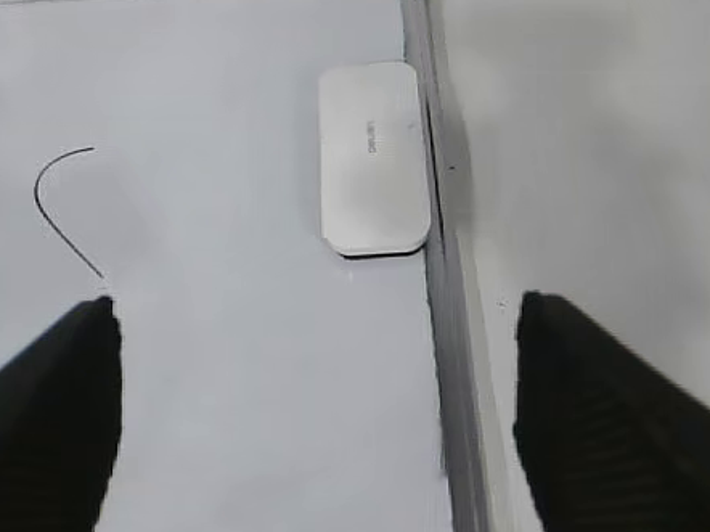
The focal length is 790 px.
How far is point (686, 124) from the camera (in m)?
0.487
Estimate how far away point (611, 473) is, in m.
0.089
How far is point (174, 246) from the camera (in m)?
0.471
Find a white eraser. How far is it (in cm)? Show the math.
Position in the image: (376, 212)
Endpoints: (321, 161), (425, 158)
Apparent span = √((425 − 321)² + (161 − 158)²) = 104 px
Real span ≈ 6.1 cm
Depth = focal length × real span ÷ apparent span = 790 × 6.1 ÷ 104 = 46.3 cm
